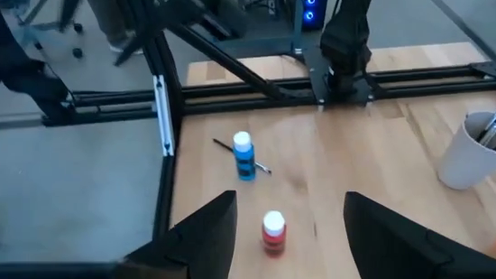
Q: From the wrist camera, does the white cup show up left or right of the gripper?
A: Confirmed: right.
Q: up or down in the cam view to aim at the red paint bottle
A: Move the hand down.
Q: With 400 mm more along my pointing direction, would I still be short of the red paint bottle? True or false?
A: False.
